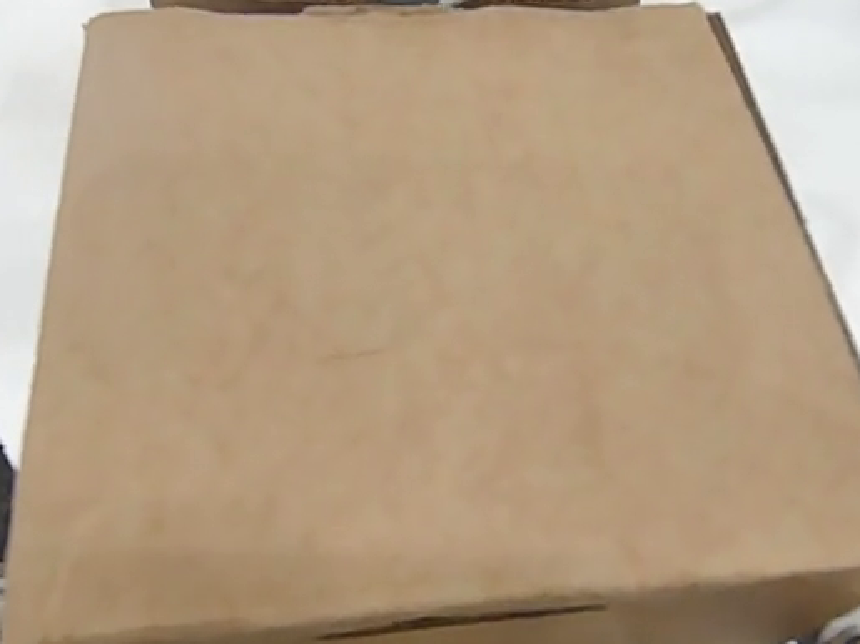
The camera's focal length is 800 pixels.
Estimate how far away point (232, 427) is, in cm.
7.3
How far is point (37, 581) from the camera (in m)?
0.07
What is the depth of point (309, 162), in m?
0.09
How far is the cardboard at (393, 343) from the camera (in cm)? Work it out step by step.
Physical span: about 8.1 cm
Opposite edges: (41, 347), (849, 340)
Span in pixels = sqrt((849 - 41)^2 + (347 - 340)^2) = 808 px
Depth = focal length * physical span / span in pixels = 800 * 8.1 / 808 = 8.0 cm
